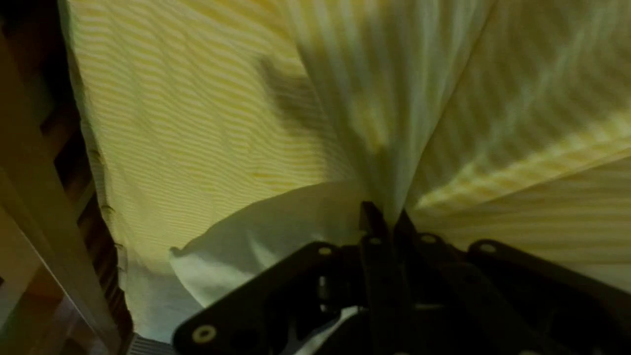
1. Taking the point at <40, 196> as the reference, how far behind it is the point at <85, 237> in depth?
(A) 32 centimeters (B) 18 centimeters (C) 102 centimeters (D) 57 centimeters
B
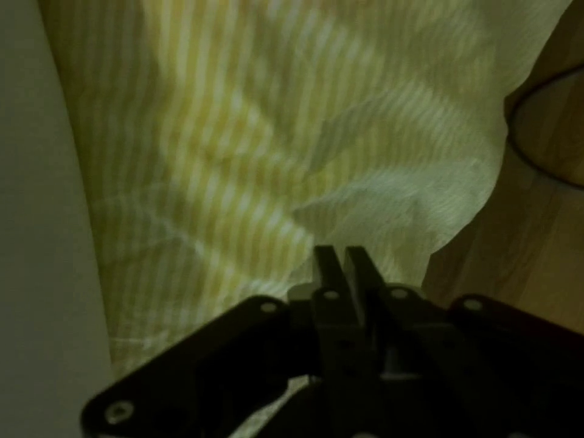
2. Taking the point at <76, 327> as the reference, how far behind it is the point at <553, 250> in depth?
(A) 270 centimeters (B) 75 centimeters (C) 142 centimeters (D) 39 centimeters
B
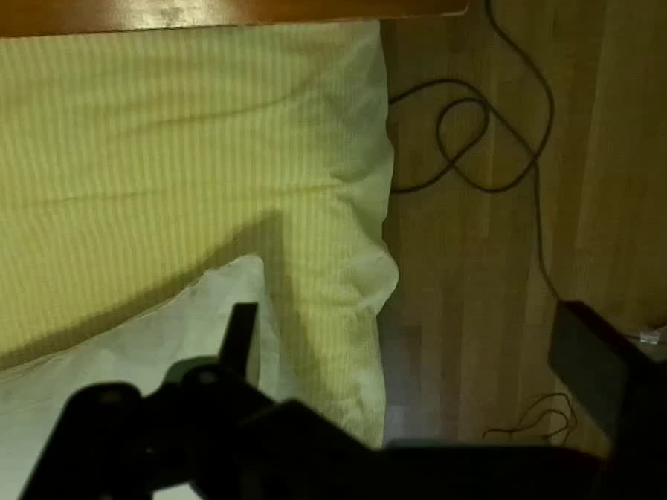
3. Taking the point at <262, 278> as the reference, how far behind it is the point at <236, 229> in depth?
(A) 1 centimeter (B) 4 centimeters (C) 2 centimeters (D) 8 centimeters
D
